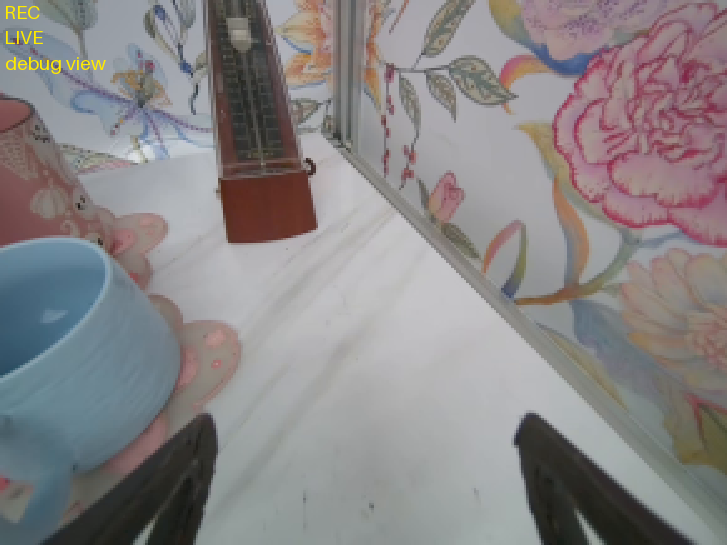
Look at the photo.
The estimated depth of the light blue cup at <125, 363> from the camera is 165 mm.
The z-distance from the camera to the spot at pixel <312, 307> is 264 mm.
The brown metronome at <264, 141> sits 269 mm from the camera.
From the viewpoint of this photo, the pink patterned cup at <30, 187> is 205 mm away.
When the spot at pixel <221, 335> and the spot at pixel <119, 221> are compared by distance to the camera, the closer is the spot at pixel <221, 335>.
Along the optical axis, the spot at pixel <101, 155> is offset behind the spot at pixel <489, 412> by 195 mm.
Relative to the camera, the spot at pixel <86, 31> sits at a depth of 337 mm.
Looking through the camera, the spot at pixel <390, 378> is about 228 mm away.
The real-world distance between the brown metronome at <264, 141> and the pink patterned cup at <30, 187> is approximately 163 mm.
